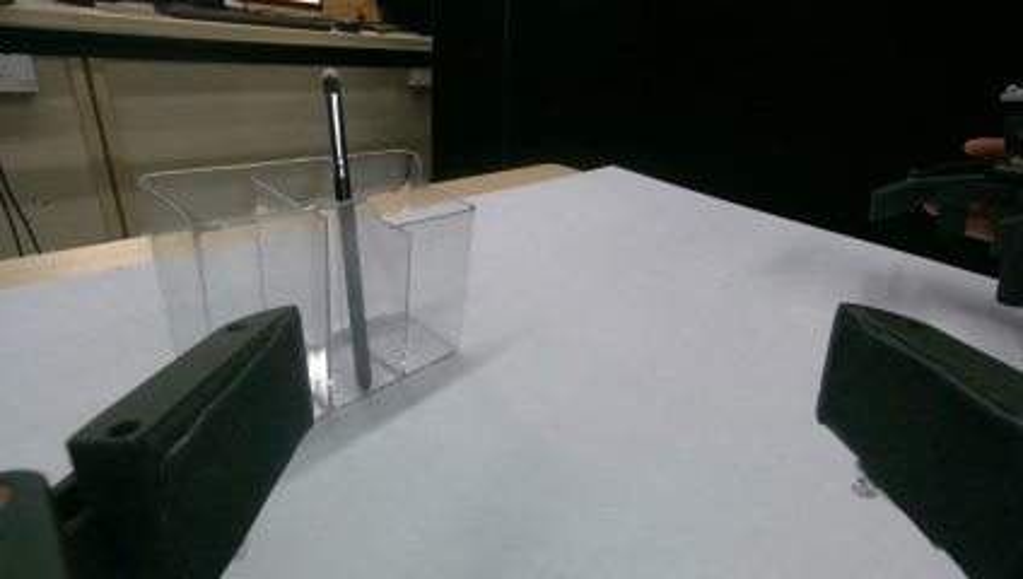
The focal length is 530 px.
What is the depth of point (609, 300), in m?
0.382
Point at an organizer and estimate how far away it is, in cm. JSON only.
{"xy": [399, 278], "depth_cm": 23.7}
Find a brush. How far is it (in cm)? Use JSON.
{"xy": [343, 227], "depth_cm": 20.4}
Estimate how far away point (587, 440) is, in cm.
25.1
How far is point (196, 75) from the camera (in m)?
1.281
